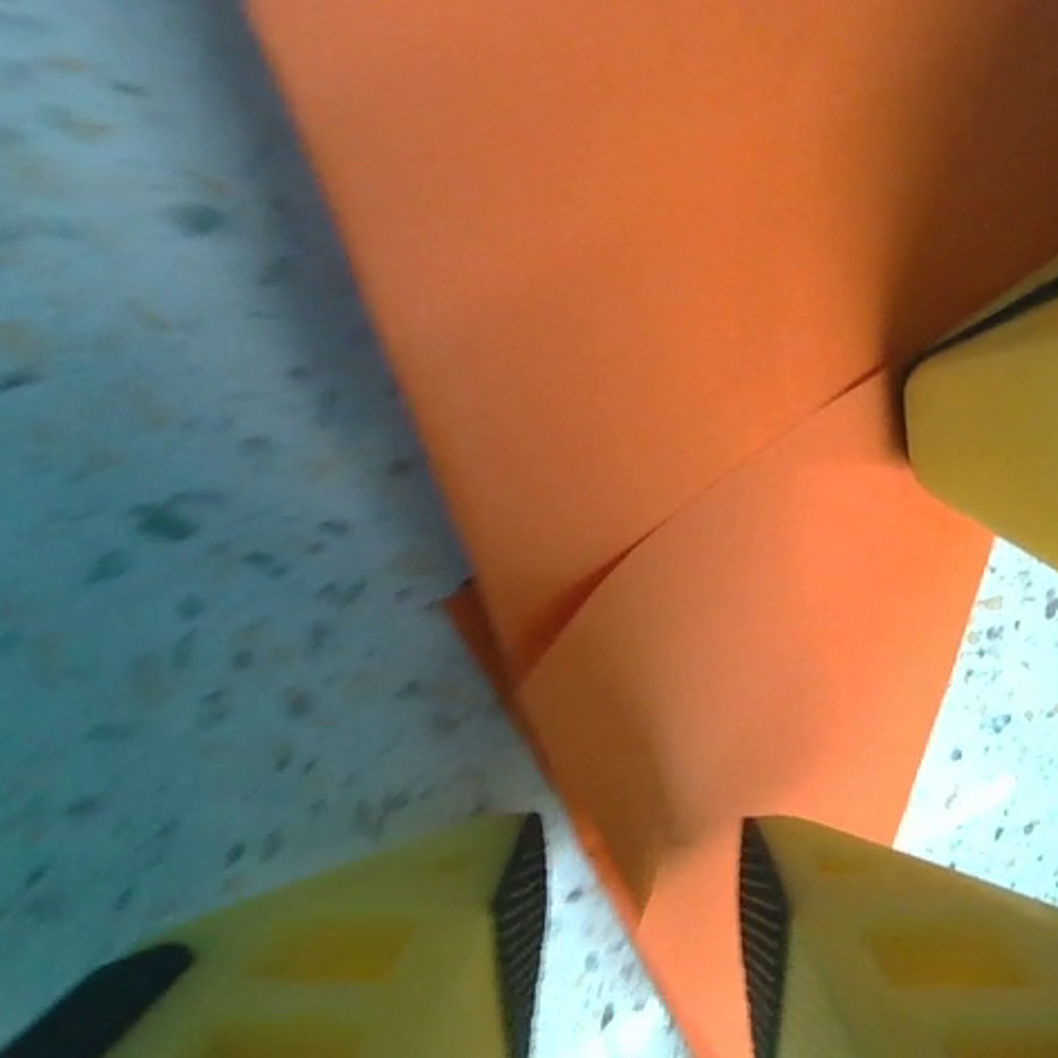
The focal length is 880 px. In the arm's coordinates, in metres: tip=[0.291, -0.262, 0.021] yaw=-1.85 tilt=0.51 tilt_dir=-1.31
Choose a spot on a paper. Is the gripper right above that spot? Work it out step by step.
Paper: pixel (675, 292)
Spot straight below the gripper: (610, 819)
Gap right in the image ≈ 0.007 m
Gap up in the image ≈ 0.058 m
Image right, in the arm's axes = (cos(yaw), sin(yaw)) = (cos(-1.85), sin(-1.85)) = (-0.276, -0.961)
Image up, in the arm's axes = (-sin(yaw), cos(yaw)) = (0.961, -0.276)
Move = gap right × image right + gap up × image up = 0.007 × (-0.276, -0.961) + 0.058 × (0.961, -0.276) = (0.054, -0.023) m
New position = tip + move = (0.291, -0.262) + (0.054, -0.023) = (0.345, -0.285) m
Length of the move = √(0.054² + (-0.023)²) = 0.059 m
Lined up (within 0.02 m)? 0.059 ≥ 0.02, so no
